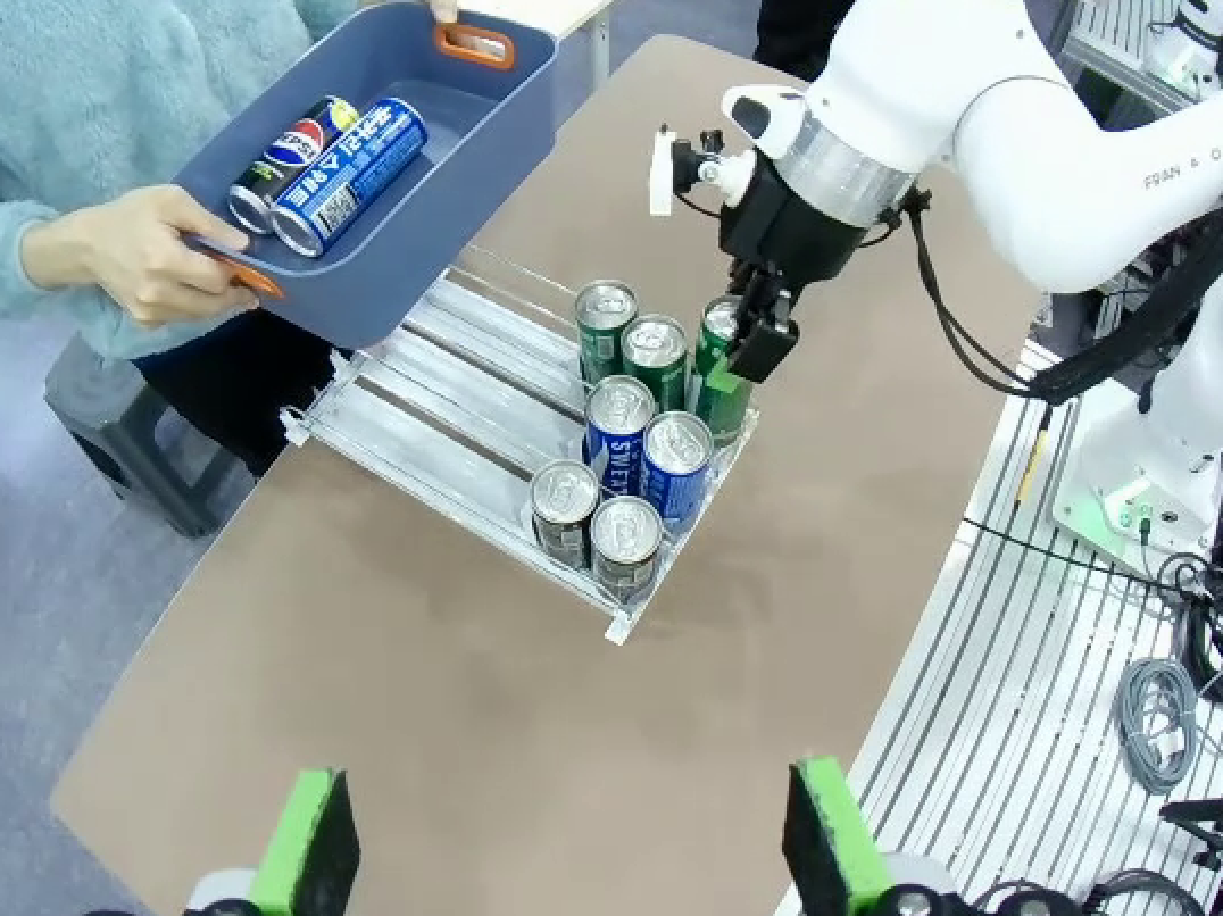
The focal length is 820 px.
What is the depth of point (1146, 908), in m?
0.675
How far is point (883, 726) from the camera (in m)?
0.784
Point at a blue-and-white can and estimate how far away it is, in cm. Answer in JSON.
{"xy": [383, 142], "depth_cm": 56.5}
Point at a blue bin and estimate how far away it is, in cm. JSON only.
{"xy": [501, 126], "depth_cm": 55.4}
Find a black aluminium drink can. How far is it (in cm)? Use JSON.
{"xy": [564, 485], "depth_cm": 60.1}
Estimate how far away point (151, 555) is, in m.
1.694
